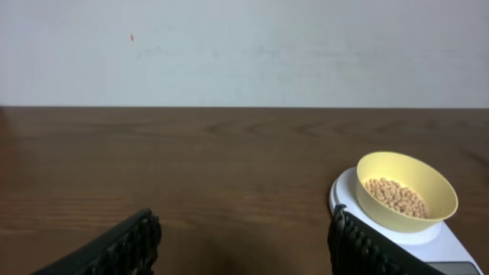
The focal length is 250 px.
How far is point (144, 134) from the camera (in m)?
0.525
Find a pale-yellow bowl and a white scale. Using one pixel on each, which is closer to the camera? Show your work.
Pale-yellow bowl: at (391, 165), depth ≈ 36.8 cm
White scale: at (432, 244), depth ≈ 31.5 cm
Depths: 31.5 < 36.8
Answer: white scale
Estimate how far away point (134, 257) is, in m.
0.081
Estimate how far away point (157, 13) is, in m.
0.505
